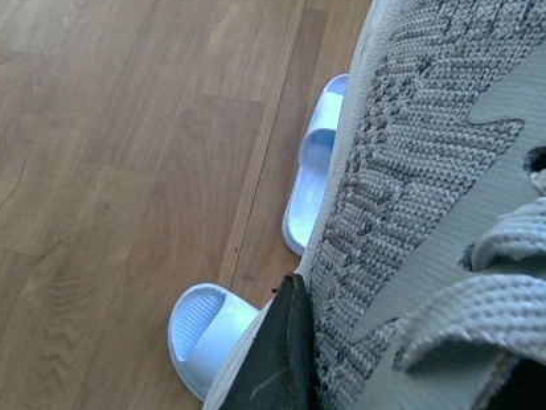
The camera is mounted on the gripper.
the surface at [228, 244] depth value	23.6 inches
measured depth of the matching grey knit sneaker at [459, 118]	3.1 inches
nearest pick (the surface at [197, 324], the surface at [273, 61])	The surface at [197, 324]
